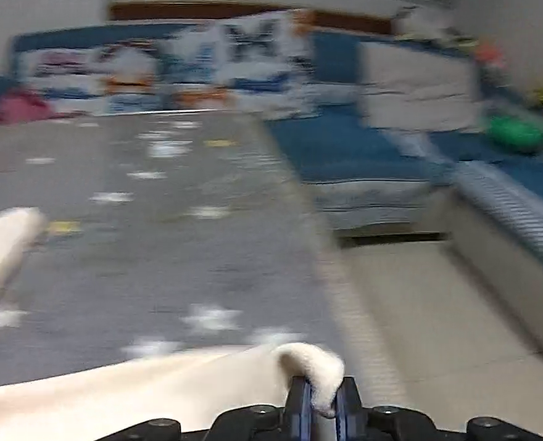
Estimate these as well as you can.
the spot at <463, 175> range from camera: 1.47 m
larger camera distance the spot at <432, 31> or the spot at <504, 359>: the spot at <432, 31>
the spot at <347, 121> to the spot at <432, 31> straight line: 0.74 m
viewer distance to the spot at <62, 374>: 0.19 m
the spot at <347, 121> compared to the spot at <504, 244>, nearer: the spot at <504, 244>
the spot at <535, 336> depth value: 1.14 m
